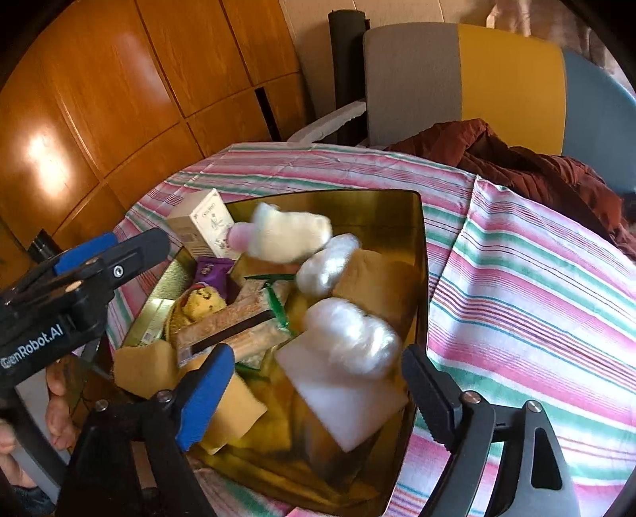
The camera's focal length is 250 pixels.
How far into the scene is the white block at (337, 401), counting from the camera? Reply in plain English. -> Somewhere near 151 millimetres.
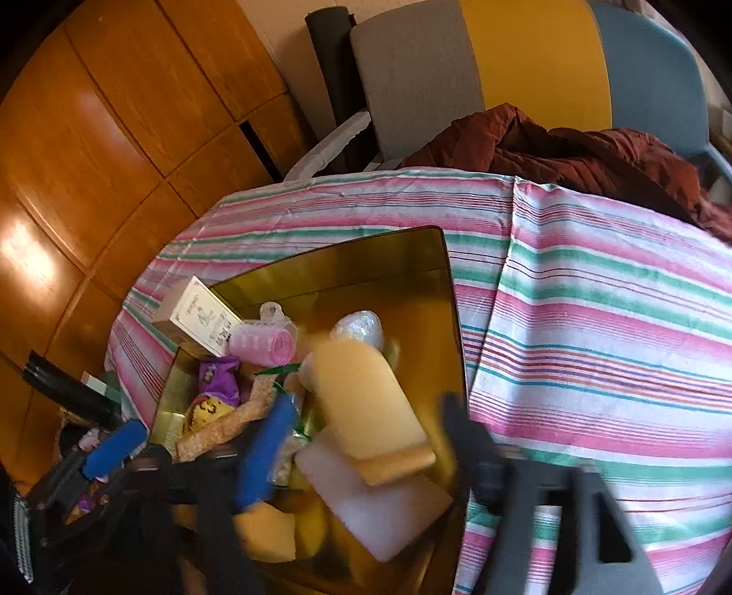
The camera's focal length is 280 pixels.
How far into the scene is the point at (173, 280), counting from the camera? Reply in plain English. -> Somewhere near 513 millimetres.
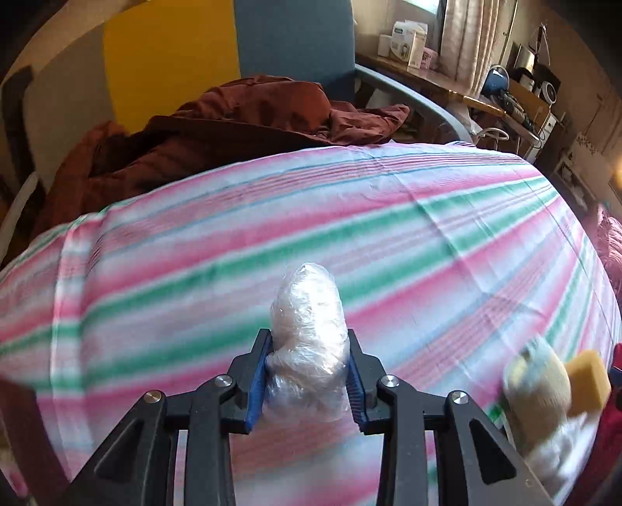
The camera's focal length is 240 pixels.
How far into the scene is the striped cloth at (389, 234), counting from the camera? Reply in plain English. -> Somewhere near 180 millimetres.
